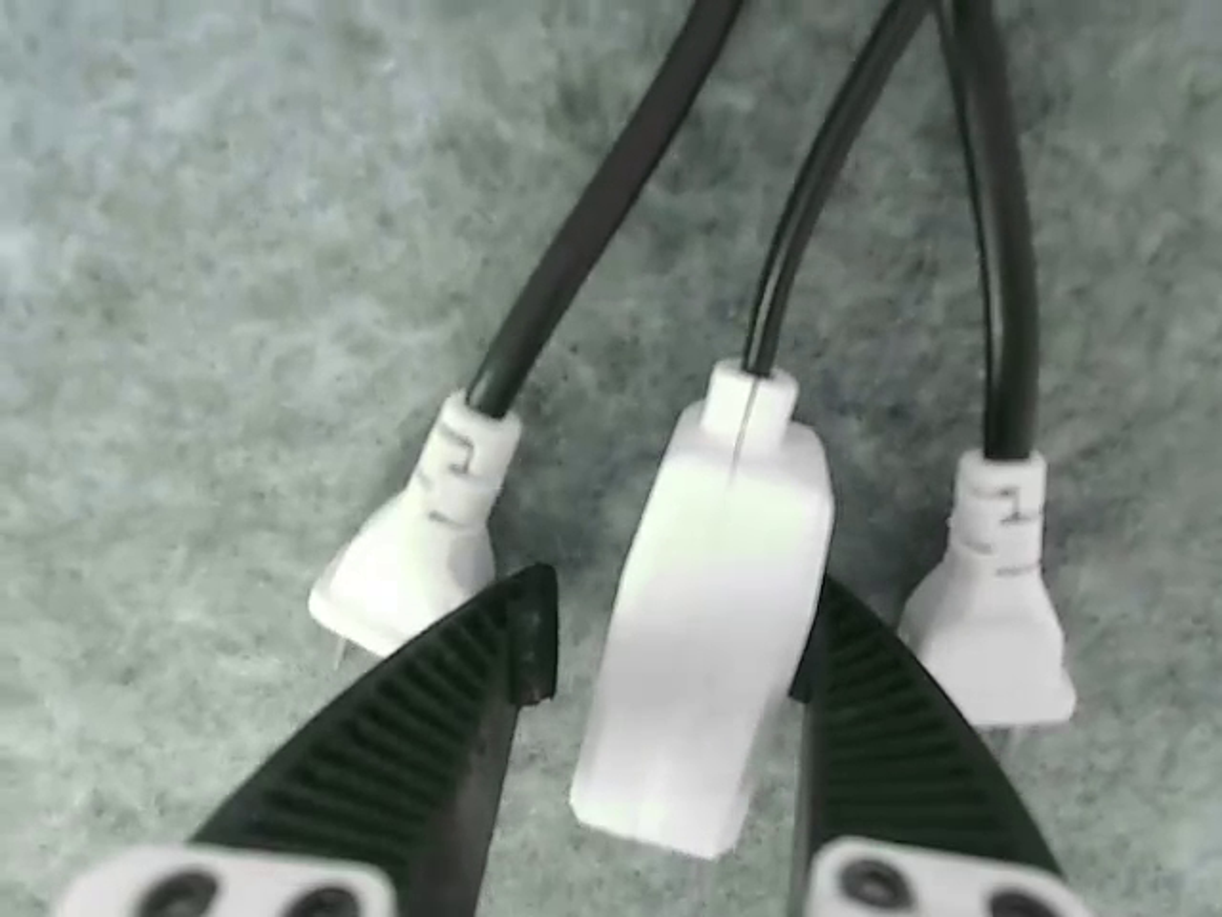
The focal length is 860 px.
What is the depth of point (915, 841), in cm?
8.1
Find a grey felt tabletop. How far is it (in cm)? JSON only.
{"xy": [189, 228], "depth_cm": 11.2}
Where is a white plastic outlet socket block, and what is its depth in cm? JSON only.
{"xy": [716, 610], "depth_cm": 10.5}
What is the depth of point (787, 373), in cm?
11.6
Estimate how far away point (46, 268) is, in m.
0.115
